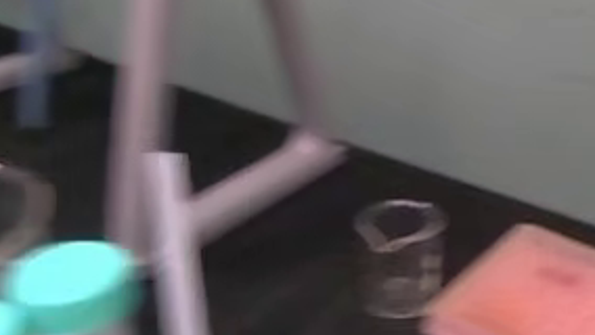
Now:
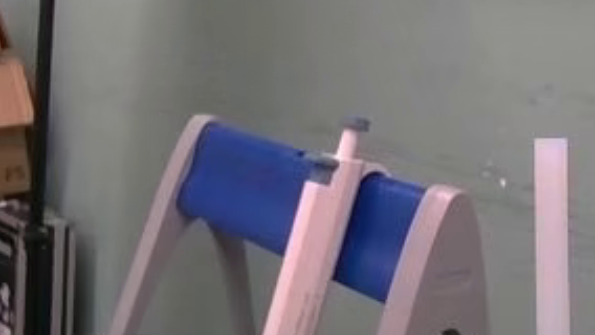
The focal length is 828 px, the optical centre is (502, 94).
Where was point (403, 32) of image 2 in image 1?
out of view
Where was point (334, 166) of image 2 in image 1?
out of view
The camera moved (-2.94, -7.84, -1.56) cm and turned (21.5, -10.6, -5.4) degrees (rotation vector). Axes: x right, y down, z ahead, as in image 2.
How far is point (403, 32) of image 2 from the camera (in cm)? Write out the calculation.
In image 1: out of view, so can't triangulate
Estimated depth ≈ 102.6 cm
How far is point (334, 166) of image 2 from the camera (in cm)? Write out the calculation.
In image 1: out of view, so can't triangulate
Estimated depth ≈ 48.5 cm
